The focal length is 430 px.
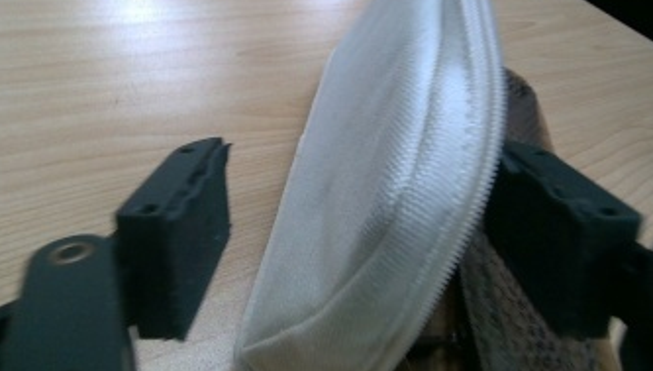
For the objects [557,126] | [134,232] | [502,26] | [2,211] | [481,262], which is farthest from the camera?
[502,26]

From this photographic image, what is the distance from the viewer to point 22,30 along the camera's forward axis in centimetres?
24.6

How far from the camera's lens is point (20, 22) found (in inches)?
9.88

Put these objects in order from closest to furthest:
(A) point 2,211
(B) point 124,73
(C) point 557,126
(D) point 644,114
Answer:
(A) point 2,211
(B) point 124,73
(C) point 557,126
(D) point 644,114

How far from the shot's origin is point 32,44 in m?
0.240

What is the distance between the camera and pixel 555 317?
0.258ft

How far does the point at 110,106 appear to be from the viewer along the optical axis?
0.724ft

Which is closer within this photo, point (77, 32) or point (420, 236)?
point (420, 236)

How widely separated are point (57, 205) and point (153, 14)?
166mm

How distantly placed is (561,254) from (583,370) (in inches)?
2.75

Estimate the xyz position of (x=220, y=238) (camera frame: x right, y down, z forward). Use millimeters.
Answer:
(-24, 12, 99)

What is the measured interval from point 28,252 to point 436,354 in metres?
0.151

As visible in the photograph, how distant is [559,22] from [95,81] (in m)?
0.453

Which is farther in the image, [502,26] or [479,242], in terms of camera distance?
[502,26]

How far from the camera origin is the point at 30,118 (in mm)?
204

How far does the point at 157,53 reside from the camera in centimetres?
26.0

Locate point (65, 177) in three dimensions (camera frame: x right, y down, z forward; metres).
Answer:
(-0.114, -0.003, 0.187)

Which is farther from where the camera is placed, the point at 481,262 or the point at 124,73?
the point at 124,73

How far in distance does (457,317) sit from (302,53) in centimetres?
21.9

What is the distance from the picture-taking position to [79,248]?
0.072 metres

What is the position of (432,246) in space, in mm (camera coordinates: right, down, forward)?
(20, 11, 79)

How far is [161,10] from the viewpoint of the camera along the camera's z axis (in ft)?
0.960

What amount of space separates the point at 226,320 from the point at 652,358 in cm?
13.4
